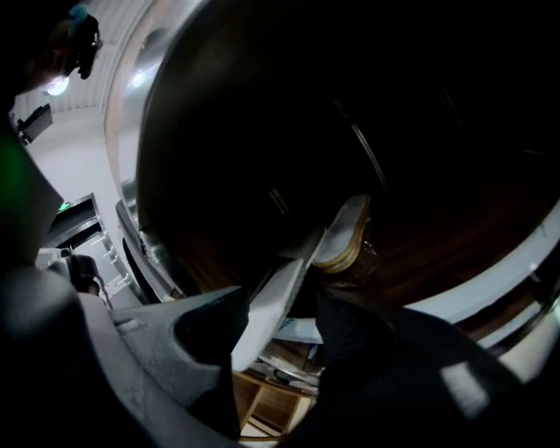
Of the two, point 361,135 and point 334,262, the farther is point 361,135.
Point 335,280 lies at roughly one hundred seventy-five millimetres from the camera.
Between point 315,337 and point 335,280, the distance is eighty-two millimetres.
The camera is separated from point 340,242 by two hundred three millimetres.
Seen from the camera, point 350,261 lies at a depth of one hundred seventy-five millimetres.
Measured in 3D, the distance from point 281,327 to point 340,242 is one hundred fifty-five millimetres.
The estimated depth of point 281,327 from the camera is one hundred fifty-two millimetres.
